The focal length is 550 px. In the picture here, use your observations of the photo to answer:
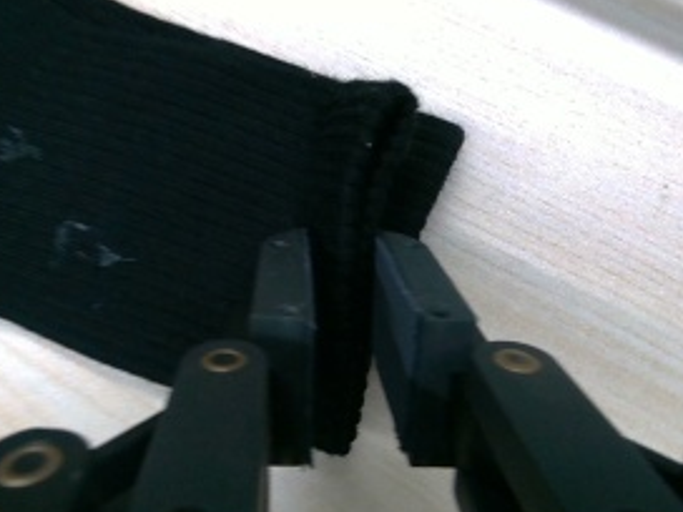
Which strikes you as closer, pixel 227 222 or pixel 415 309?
pixel 415 309

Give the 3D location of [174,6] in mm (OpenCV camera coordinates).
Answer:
(-41, -61, 129)

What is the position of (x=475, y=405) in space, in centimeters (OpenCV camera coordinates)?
(1.6, 1.8, 6.9)

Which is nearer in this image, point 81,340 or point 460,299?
point 460,299

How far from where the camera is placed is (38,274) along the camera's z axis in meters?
0.113

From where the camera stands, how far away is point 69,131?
11.5 centimetres

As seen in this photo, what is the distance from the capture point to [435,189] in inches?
4.59

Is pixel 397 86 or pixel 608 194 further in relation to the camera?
pixel 608 194

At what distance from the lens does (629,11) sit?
0.414 ft

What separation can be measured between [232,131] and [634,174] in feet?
0.289

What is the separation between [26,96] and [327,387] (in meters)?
0.094

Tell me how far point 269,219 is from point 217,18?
56 mm

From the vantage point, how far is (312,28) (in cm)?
12.9

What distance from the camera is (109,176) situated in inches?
4.44

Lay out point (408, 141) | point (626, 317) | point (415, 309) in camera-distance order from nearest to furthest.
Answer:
point (415, 309) → point (408, 141) → point (626, 317)

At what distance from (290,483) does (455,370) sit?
0.222 feet

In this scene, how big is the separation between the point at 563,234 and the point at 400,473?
0.064m

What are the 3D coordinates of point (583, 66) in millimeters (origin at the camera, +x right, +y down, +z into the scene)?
(54, -43, 126)

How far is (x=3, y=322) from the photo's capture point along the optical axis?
0.122m

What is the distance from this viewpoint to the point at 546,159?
126 mm

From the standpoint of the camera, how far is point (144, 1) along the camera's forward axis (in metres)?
0.125

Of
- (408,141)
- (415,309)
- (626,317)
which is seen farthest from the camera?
(626,317)

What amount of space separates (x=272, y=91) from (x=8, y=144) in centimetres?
6.2
